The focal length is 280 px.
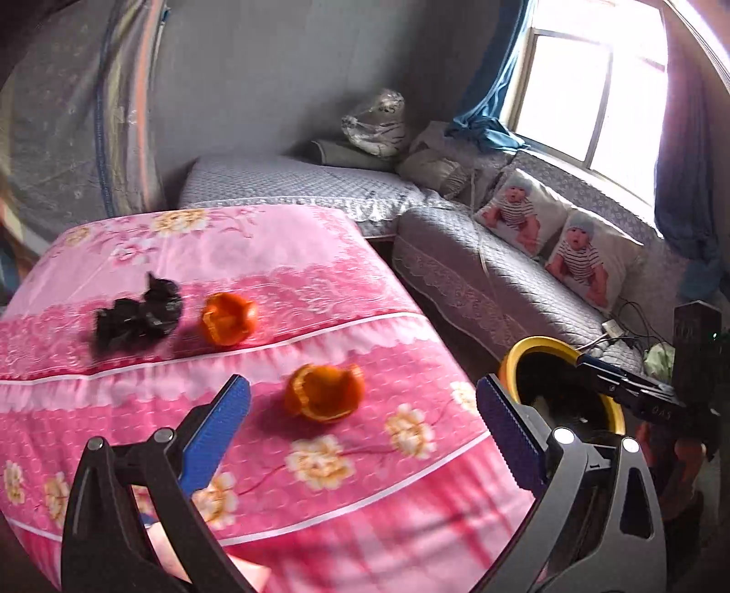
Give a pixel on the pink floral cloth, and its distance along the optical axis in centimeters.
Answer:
(320, 283), 37.5 centimeters

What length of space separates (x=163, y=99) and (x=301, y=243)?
167.6 cm

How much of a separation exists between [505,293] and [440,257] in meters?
0.312

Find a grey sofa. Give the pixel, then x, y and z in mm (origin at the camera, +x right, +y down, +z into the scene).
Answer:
[479, 274], at (396, -76, 913)

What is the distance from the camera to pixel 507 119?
1.664 meters

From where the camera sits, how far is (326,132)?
1764mm

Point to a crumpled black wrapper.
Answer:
(137, 315)

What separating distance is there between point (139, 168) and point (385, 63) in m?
1.806

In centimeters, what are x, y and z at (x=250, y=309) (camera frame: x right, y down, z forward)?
(-11.8, 1.3, 27.2)

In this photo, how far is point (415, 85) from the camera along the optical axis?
179.1 cm

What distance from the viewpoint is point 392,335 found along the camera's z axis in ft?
1.057

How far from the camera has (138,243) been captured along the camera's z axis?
0.367m

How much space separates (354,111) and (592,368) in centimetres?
187.9

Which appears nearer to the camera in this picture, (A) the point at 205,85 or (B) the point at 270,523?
(B) the point at 270,523

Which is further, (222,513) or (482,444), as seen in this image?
(482,444)

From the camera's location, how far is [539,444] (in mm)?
62

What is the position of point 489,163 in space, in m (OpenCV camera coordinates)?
(0.765, -0.815, 1.462)

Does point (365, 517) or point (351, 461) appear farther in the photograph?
point (351, 461)

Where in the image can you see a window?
(589, 78)

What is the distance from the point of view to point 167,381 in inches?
8.35

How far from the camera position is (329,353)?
0.287 m
